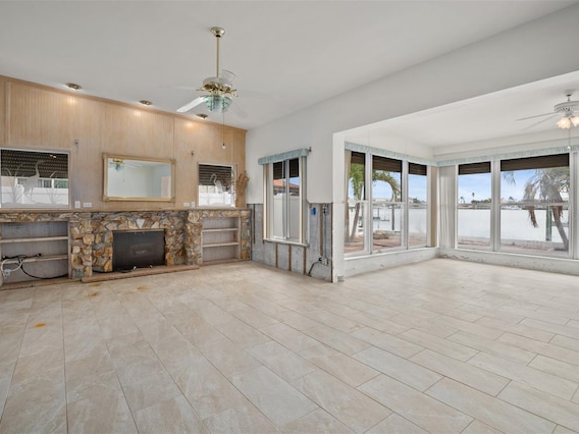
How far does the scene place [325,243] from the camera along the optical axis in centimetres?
543

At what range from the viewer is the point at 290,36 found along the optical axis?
341cm

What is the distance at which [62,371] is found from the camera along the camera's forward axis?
7.65 feet

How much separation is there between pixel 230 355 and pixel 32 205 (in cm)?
462

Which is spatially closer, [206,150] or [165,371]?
[165,371]

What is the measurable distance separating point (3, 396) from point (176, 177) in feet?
15.8

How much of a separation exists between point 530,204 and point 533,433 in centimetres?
700

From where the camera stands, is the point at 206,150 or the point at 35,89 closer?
the point at 35,89

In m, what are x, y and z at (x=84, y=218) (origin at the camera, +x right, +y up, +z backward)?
(-3.67, -0.03, -5.11)

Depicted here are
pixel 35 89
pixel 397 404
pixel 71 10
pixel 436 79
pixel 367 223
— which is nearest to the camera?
pixel 397 404

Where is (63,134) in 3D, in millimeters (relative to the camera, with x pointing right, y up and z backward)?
(-3979, 1445, -5033)

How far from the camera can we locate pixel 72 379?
222 cm

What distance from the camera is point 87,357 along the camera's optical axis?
2.56 metres

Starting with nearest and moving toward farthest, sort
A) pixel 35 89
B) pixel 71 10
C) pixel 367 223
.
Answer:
1. pixel 71 10
2. pixel 35 89
3. pixel 367 223

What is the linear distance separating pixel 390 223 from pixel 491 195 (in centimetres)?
281

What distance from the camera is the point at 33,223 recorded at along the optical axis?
491cm

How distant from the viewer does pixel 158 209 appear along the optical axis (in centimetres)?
601

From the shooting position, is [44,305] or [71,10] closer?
[71,10]

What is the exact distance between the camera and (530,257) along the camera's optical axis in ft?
22.5

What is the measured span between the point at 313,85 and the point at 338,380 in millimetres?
4179

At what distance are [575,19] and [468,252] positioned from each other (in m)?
6.01

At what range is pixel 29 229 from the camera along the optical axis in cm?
488

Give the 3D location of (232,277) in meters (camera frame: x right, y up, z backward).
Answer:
(-1.08, -1.16, -5.55)
